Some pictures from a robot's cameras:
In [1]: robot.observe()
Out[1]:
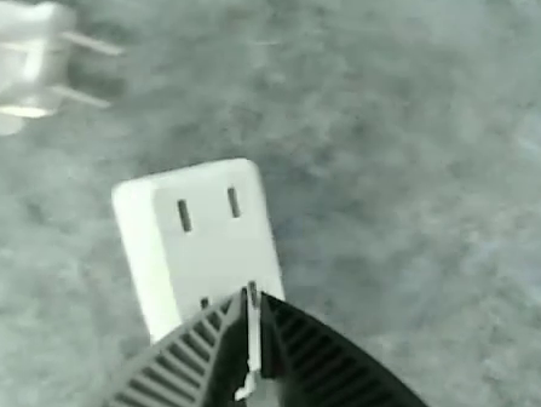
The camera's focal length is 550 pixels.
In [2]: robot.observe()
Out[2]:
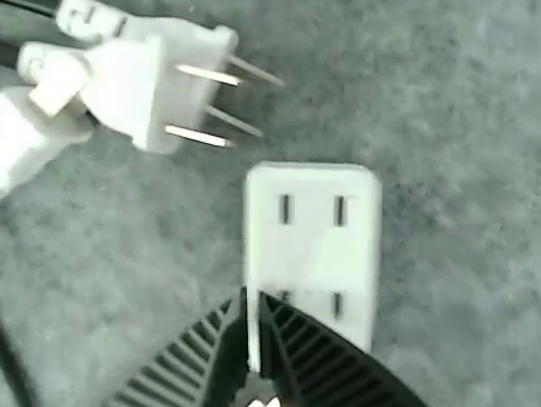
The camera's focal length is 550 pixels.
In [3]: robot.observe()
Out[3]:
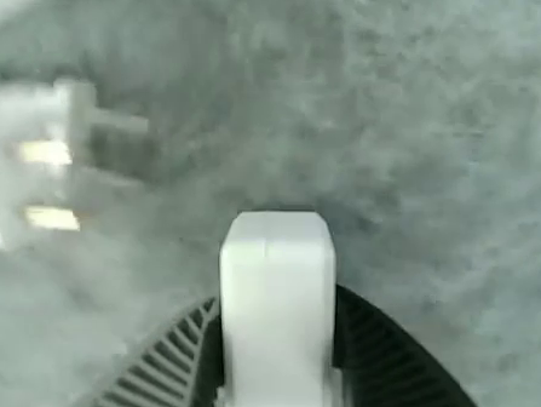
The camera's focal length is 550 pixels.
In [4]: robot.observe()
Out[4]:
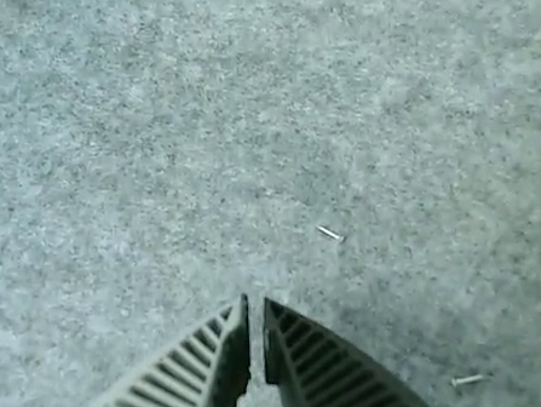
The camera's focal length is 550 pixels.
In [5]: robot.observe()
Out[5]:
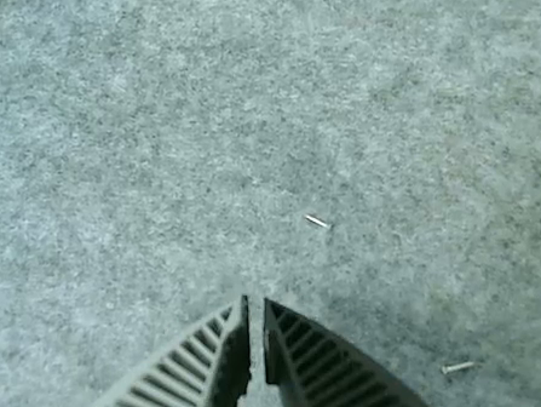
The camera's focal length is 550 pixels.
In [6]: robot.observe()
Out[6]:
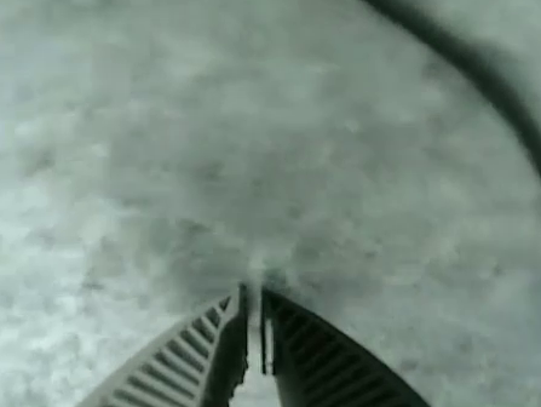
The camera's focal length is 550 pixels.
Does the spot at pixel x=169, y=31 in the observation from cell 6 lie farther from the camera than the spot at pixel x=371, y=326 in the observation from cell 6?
No
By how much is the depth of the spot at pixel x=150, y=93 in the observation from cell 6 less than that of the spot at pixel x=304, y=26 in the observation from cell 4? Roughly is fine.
0.10 meters
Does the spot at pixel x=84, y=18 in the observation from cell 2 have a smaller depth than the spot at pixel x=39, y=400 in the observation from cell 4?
Yes
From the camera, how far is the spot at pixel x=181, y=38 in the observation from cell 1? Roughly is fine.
0.14 meters
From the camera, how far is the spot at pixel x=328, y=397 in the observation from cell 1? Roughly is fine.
0.09 meters
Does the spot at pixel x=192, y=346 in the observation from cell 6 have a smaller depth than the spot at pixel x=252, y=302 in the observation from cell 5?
Yes
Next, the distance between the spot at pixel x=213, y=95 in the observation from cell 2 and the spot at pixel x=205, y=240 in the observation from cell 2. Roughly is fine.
0.04 meters
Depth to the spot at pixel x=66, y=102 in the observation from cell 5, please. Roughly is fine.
0.19 meters
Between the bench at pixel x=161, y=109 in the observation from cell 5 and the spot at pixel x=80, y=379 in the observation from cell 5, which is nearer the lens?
The spot at pixel x=80, y=379 in the observation from cell 5
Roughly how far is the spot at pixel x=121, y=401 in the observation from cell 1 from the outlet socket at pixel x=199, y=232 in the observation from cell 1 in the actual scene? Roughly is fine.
0.04 meters
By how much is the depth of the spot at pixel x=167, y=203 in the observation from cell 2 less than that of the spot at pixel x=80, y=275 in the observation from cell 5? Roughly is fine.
0.03 meters
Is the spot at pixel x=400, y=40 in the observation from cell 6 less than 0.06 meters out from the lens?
No
